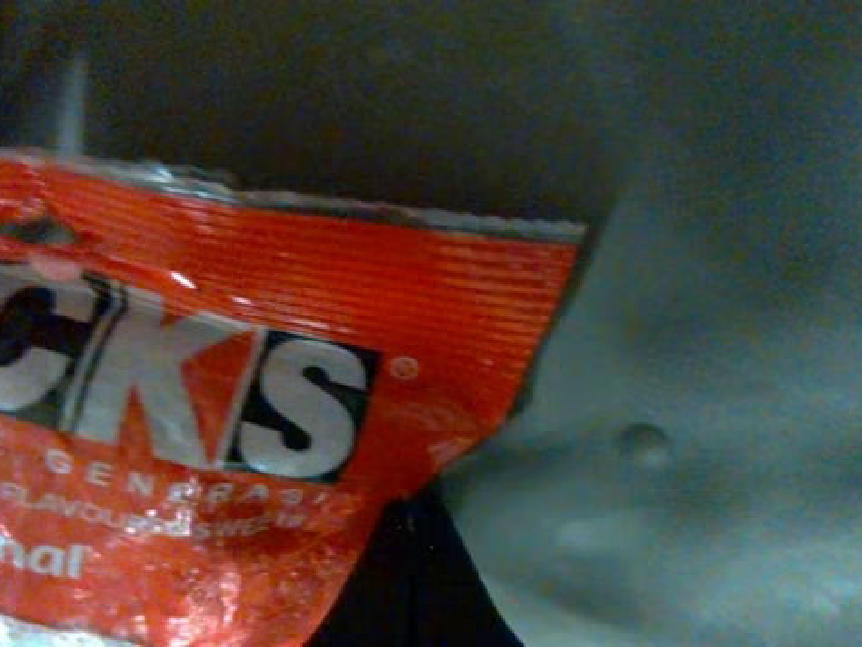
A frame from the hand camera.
depth from camera for the snack packet
I need it in m. Leave out the unit. -> 0.080
The snack packet is to the right of the end effector, true? -> no
For the snack packet, give the up-or-down offset from the gripper's boresight in the wrist image. I need it in m. Leave out the unit. Use signs: + is down. -> -0.032
